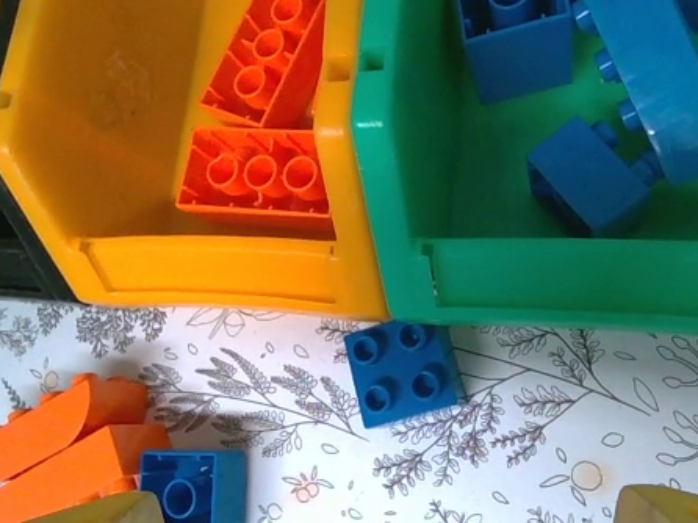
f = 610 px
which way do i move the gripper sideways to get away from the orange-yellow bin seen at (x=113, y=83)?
right
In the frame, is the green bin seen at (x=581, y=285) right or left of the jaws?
right
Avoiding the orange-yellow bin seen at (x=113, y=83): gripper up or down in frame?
down
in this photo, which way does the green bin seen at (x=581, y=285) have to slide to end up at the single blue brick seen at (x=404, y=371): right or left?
left
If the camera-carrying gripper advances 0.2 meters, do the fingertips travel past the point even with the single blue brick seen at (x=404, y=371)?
yep
